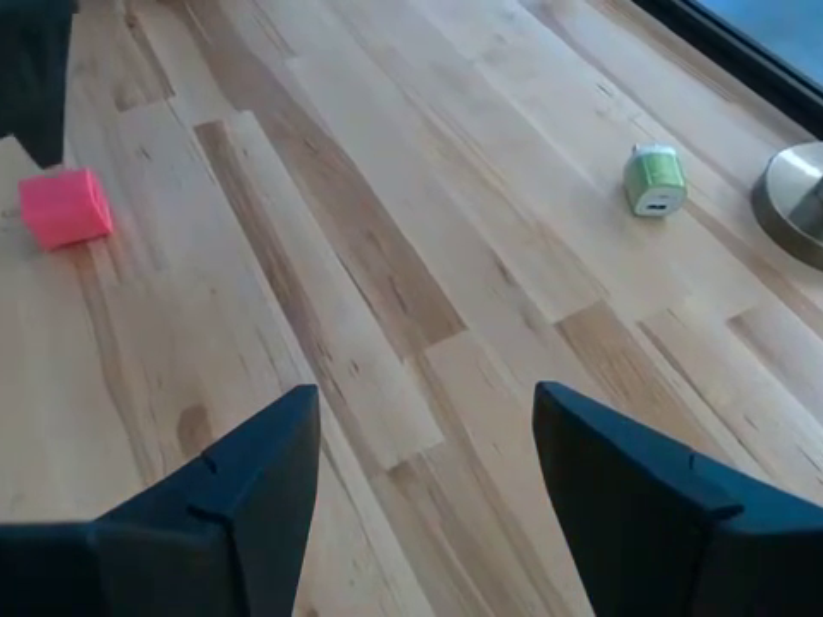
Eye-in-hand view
(1) Sideways, where's the pink block at 62,203 compared to the fingertips? Use inches.
Solution: 7.8 in left
(2) Does the TCP fall short of the pink block at 62,203 after 20 in along its heading?
Solution: No
